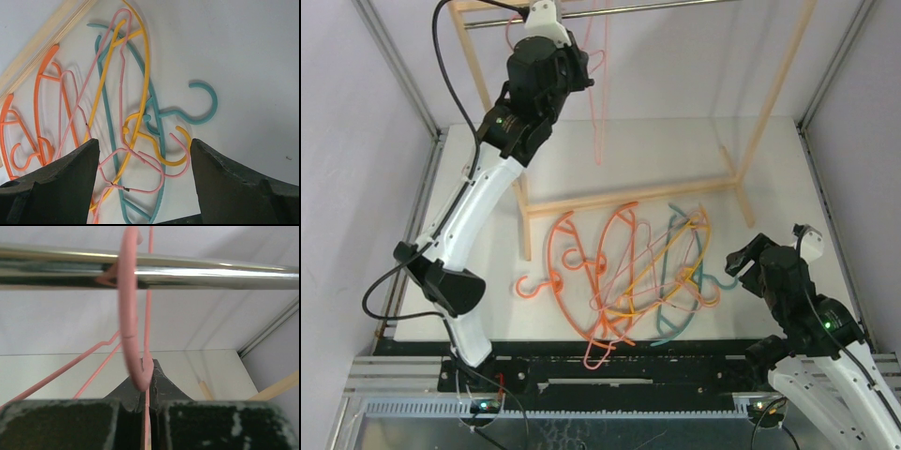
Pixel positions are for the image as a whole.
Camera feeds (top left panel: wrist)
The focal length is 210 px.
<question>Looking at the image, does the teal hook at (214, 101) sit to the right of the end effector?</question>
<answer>yes</answer>
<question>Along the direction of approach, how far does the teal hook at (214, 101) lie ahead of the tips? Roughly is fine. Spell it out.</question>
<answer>twelve centimetres</answer>
